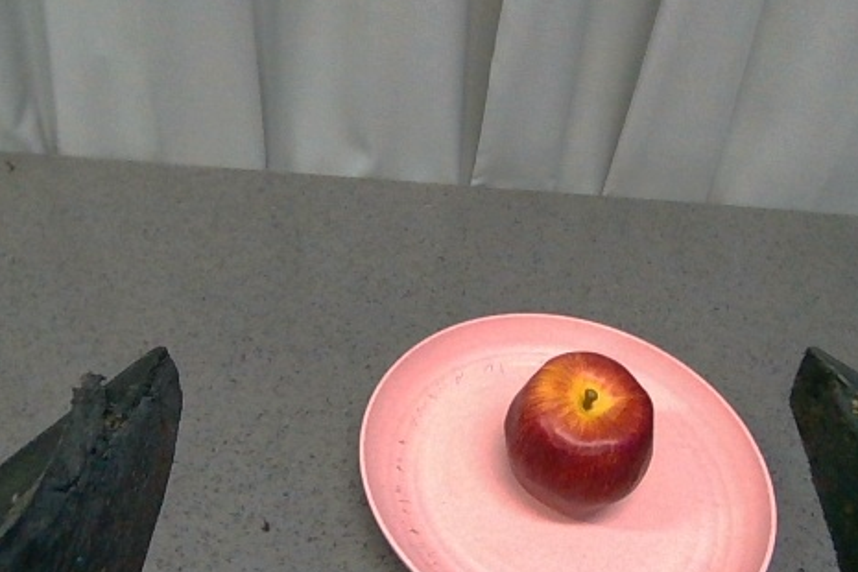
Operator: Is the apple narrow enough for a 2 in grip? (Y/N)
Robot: N
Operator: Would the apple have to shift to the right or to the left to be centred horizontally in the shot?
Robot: Left
